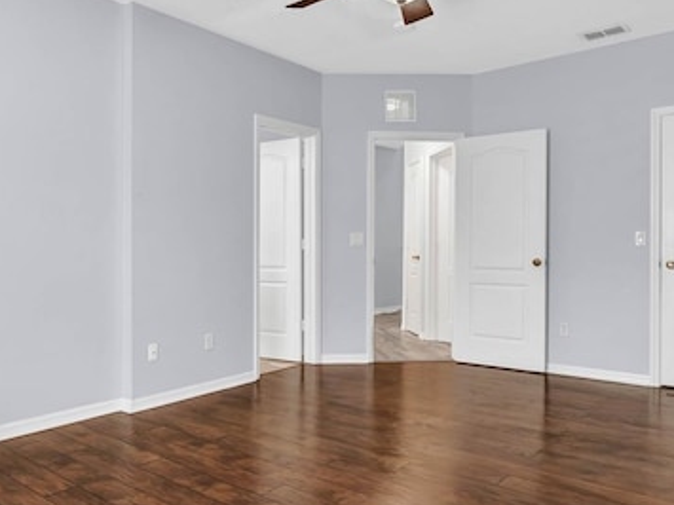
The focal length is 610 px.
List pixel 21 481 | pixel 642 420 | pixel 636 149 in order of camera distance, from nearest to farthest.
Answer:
pixel 21 481
pixel 642 420
pixel 636 149

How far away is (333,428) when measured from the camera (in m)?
3.70

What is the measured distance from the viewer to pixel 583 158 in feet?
18.2

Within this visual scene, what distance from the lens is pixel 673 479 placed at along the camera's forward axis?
10.1ft

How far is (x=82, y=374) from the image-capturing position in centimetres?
369

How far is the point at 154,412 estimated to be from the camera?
3.92 meters

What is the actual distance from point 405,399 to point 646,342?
213cm

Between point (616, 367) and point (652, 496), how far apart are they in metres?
2.67

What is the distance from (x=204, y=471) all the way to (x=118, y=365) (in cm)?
135

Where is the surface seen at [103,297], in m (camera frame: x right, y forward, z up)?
(-1.54, 3.82, -0.29)

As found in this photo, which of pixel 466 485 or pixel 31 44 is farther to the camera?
pixel 31 44

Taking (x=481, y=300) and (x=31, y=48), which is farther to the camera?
(x=481, y=300)

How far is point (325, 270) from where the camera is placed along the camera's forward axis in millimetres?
5728

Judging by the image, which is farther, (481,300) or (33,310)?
(481,300)

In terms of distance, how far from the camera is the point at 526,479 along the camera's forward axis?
2994mm

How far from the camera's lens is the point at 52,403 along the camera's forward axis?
11.5 ft

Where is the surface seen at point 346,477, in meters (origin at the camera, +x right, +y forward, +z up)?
(0.03, 2.89, -1.08)

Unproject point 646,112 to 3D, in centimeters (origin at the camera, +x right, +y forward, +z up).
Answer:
(242, 526, 110)

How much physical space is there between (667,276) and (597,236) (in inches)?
23.7

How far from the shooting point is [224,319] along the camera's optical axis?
4.67 m

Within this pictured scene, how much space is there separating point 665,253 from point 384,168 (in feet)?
16.9

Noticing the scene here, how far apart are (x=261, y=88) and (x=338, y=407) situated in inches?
105

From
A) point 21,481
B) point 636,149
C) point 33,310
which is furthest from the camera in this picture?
point 636,149
